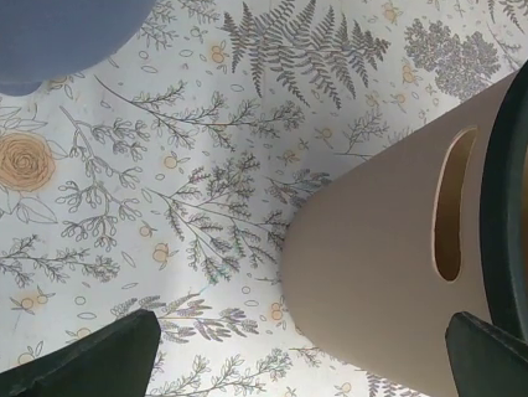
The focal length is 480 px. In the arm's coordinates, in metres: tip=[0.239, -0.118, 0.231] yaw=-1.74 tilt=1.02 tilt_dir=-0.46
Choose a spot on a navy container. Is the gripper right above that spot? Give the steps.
Navy container: at (10, 21)
Going straight down, the gripper lands at: (176, 307)
Error right in the image ≈ -0.097 m
Error up in the image ≈ 0.130 m
Image right, in the arm's axes = (cos(yaw), sin(yaw)) = (cos(-1.74), sin(-1.74)) = (-0.168, -0.986)
Image up, in the arm's axes = (-sin(yaw), cos(yaw)) = (0.986, -0.168)
Move = error right × image right + error up × image up = -0.097 × (-0.168, -0.986) + 0.130 × (0.986, -0.168) = (0.144, 0.074) m
Goal = tip + move = (0.239, -0.118) + (0.144, 0.074) = (0.383, -0.044) m
Distance to move = √(0.144² + 0.074²) = 0.162 m
Lined up (within 0.02 m)? 0.162 ≥ 0.02, so no
